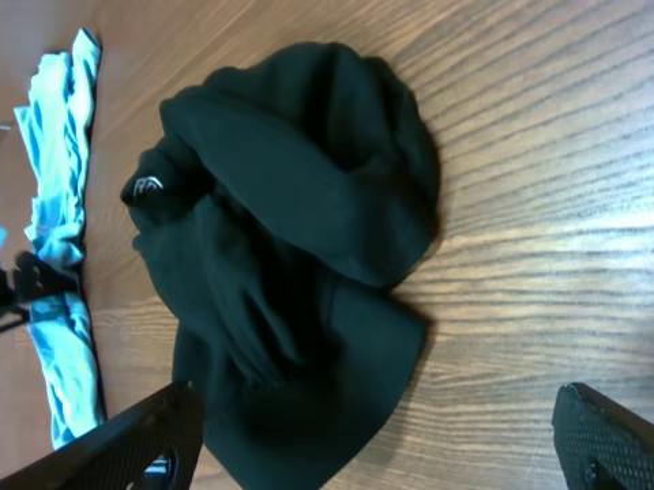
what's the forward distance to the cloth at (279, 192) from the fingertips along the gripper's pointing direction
13.8 centimeters
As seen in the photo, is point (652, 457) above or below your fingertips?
below
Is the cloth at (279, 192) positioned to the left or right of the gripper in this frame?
left
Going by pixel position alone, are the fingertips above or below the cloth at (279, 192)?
below
